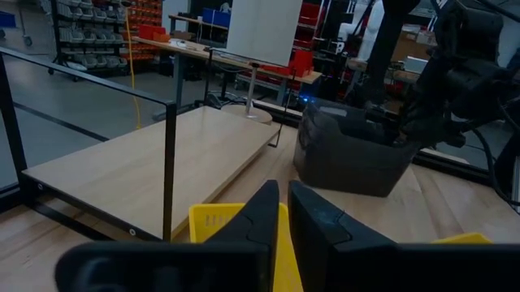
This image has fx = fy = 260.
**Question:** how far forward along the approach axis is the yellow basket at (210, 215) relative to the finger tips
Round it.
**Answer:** 15 cm

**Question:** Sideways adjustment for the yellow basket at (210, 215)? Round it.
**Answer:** 7 cm to the left

